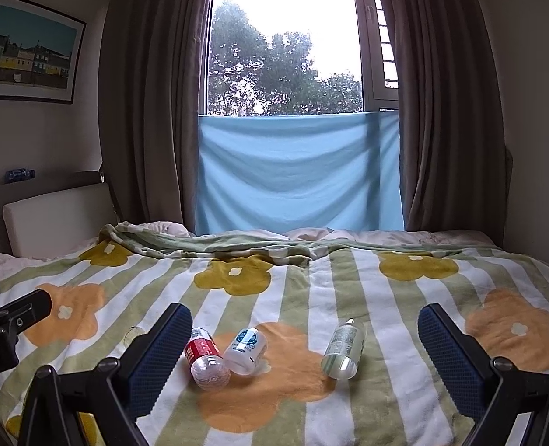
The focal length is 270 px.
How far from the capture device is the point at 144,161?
3.908ft

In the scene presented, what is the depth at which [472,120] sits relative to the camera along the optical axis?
967mm

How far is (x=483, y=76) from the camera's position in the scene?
2.908ft

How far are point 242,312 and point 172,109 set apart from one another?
1007mm

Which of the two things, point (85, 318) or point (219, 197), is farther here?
point (219, 197)

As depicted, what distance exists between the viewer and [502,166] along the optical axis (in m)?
0.918

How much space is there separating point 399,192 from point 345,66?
0.740 meters

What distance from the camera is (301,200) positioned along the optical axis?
53.44 inches

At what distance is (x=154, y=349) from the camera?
0.083m

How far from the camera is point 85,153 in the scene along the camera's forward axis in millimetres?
1185

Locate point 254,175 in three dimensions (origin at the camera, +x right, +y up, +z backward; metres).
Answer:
(-0.105, 0.245, -1.366)

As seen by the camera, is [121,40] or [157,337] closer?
[157,337]

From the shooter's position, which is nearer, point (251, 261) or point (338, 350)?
point (338, 350)

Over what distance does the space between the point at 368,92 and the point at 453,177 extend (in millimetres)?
610

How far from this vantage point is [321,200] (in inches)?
52.98

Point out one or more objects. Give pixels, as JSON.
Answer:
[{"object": "clear bottle", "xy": [344, 348]}]

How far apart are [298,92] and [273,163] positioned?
40.9 cm

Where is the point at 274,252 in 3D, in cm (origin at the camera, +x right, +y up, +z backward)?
(0.0, -9.7, -88.1)
